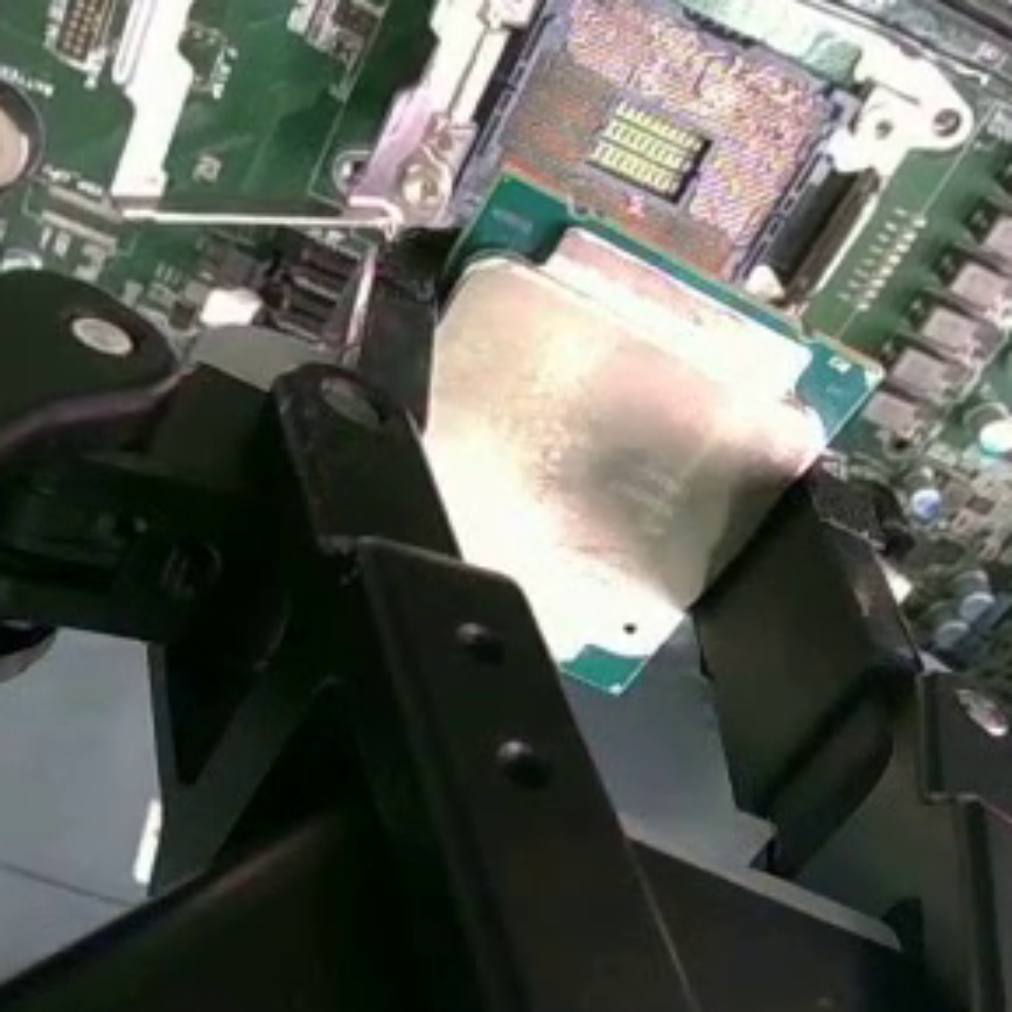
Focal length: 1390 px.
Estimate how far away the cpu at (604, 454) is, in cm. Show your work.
Real size: about 4.0 cm
Endpoints: (431, 359), (747, 534)
Size in the image = sqrt((747 - 431)^2 + (534 - 359)^2) = 361 px
Distance = focal length * real size / size in the image = 1390 * 4.0 / 361 = 15.4 cm
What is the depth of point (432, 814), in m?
0.075
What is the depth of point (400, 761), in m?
0.080
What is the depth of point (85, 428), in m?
0.099
